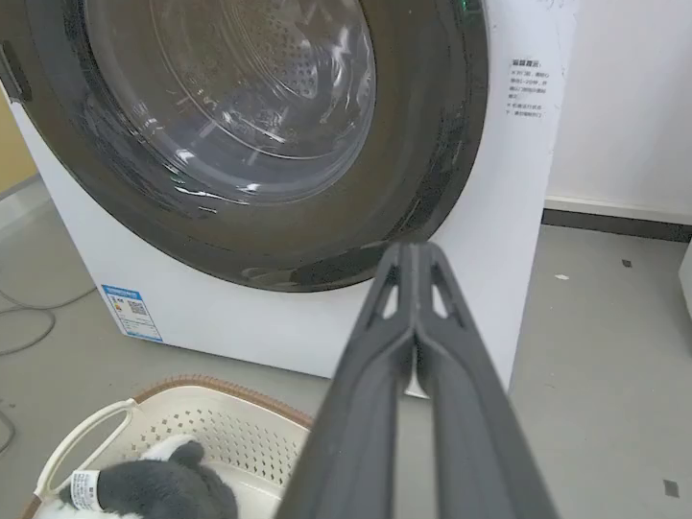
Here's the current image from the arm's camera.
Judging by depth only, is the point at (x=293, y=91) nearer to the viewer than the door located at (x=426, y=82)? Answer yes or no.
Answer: no
